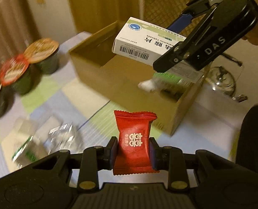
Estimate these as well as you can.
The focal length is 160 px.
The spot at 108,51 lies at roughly 20.1 inches from the camera.
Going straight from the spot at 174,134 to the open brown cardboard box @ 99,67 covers 8.9 inches.
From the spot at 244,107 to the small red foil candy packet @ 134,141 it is 15.5 inches.
